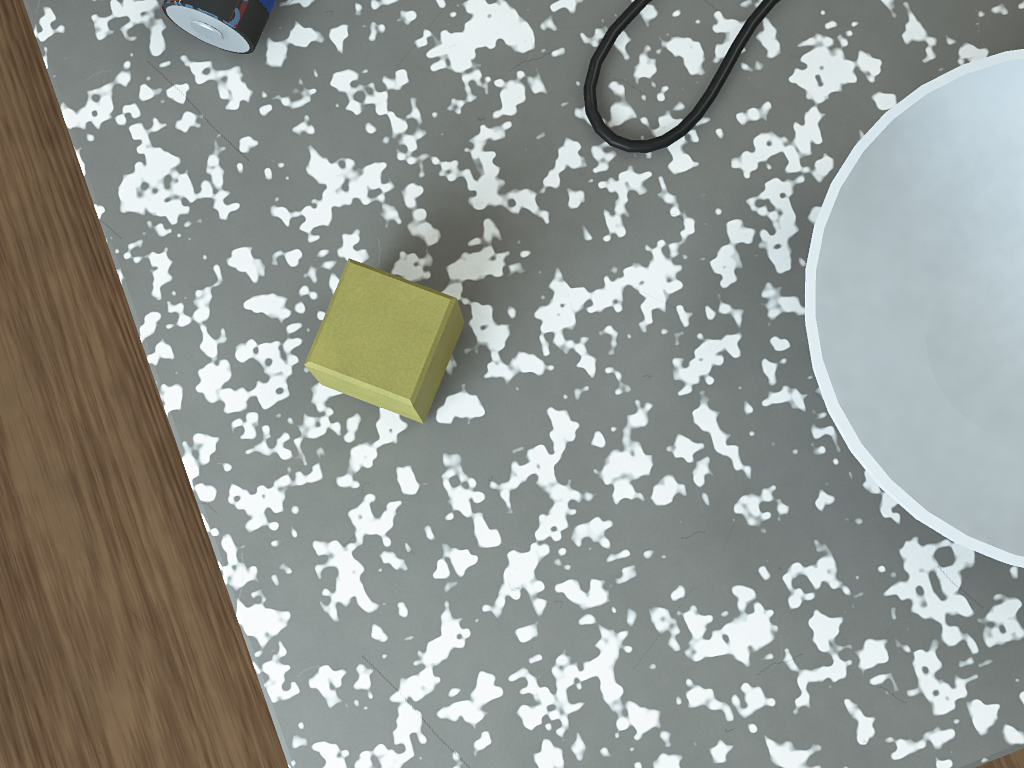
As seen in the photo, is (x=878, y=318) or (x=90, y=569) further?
(x=90, y=569)

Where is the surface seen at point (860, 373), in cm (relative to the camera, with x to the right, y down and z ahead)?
(10.9, -0.3, 48.5)

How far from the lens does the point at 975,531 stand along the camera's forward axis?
45.7 cm

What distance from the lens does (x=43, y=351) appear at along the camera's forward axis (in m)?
1.41

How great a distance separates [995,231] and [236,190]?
0.25 metres

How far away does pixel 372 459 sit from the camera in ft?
1.66

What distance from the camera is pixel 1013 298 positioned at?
50.2cm

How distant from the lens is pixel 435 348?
47.5 centimetres

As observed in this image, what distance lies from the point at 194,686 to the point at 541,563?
915mm

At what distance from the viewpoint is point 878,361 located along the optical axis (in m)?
0.49

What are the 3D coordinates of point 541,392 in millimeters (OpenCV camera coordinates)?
(10, 3, 507)

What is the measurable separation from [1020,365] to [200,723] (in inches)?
38.93

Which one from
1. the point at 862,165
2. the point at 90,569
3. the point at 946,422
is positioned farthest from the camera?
the point at 90,569

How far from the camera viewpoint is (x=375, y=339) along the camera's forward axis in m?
0.48

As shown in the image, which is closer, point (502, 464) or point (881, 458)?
point (881, 458)

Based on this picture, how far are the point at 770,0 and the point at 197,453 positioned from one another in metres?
0.24

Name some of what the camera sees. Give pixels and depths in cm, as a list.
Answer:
- cube (385, 340): 47.5 cm

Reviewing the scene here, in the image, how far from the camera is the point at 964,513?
0.47 metres
